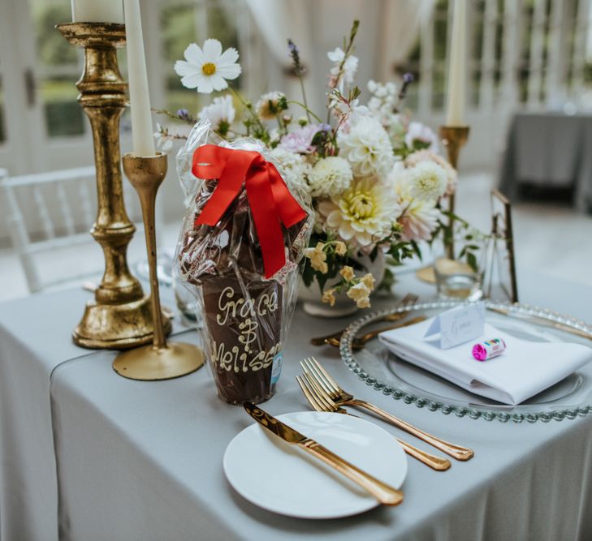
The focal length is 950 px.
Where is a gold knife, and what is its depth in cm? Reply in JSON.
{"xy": [327, 457], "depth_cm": 82.2}
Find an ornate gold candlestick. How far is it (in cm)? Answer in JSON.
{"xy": [112, 220], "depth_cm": 111.7}
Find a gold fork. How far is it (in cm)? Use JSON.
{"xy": [385, 415], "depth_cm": 92.0}
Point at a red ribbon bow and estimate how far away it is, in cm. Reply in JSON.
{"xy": [259, 196], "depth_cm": 89.8}
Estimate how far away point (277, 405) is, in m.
0.957
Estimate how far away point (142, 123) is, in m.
0.989
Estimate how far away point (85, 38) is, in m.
1.045
